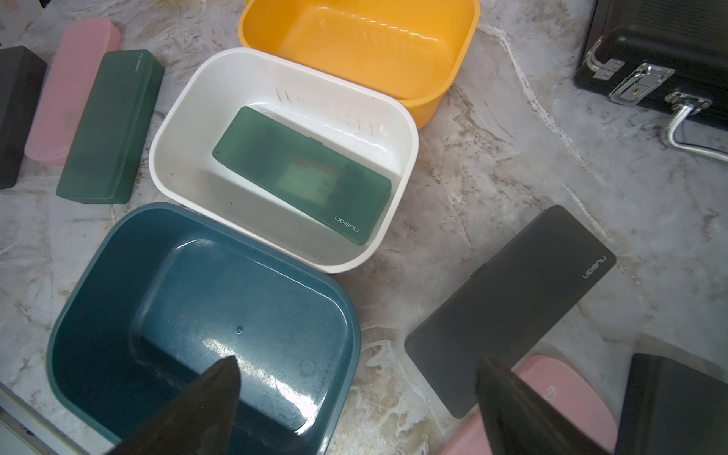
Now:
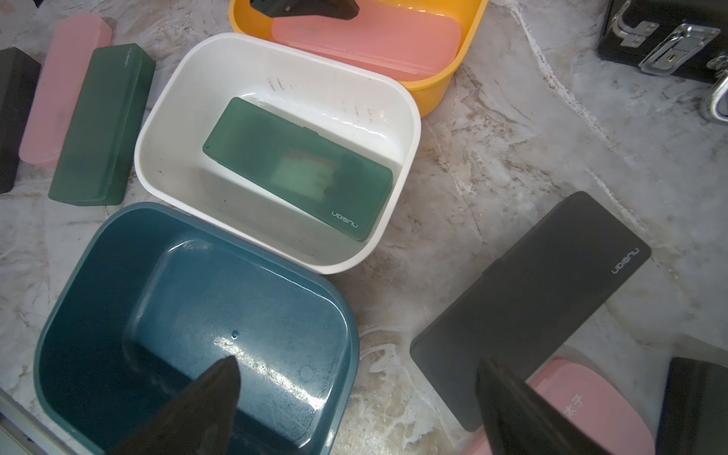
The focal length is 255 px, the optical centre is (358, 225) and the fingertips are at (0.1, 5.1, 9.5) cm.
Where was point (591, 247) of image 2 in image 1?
[566, 255]
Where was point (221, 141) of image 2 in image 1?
[230, 147]
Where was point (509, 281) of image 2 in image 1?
[494, 284]
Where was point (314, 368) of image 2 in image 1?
[315, 362]
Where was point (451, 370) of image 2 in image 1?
[441, 363]
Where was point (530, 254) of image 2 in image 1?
[513, 259]
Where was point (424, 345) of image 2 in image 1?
[418, 341]
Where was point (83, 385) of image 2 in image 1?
[93, 376]
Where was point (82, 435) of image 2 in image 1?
[97, 423]
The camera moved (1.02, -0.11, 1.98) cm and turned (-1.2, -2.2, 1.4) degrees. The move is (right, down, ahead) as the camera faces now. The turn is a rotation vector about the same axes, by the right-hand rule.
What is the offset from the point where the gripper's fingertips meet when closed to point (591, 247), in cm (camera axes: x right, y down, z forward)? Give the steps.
Match in image 1: (566, 255)
Lens distortion: small
Corrected for the turn = (566, 255) rotated by (1.2, 2.2, -1.4) degrees = (583, 245)
Disparity in x = 583 - 591 = -8 px, too small to triangulate
Depth by eye ≈ 20.6 cm
Right of the camera = (x - centre x) * depth / focal length = (591 - 358) * 20.6 / 255 = 18.8 cm
Down from the camera = (y - centre y) * depth / focal length = (247 - 225) * 20.6 / 255 = 1.8 cm
Offset = (right, down, depth) - fingertips = (18.8, 1.8, 20.6) - (0.1, 5.1, 9.5) = (18.7, -3.3, 11.1) cm
Is that point where the fingertips would close? no
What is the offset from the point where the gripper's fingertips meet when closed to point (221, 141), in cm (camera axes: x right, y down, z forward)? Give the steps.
Match in image 1: (230, 147)
Lens distortion: small
Corrected for the turn = (230, 147) rotated by (1.2, 2.2, -1.4) degrees = (239, 146)
Disparity in x = 239 - 221 = 18 px
Pixels from centre = 239 - 358 = -119 px
Depth = (focal length * move right - pixels from centre * move ahead) / disparity = (255 * 1.02 - (-119) * 1.98) / 18 = (260.1 - (-235.62)) / 18 = 495.72 / 18 = 27.5 cm
Right of the camera ≈ -14.7 cm
Down from the camera ≈ -8.5 cm
Offset = (right, down, depth) - fingertips = (-14.7, -8.5, 27.5) - (0.1, 5.1, 9.5) = (-14.8, -13.6, 18.0) cm
Is that point where the fingertips would close? no
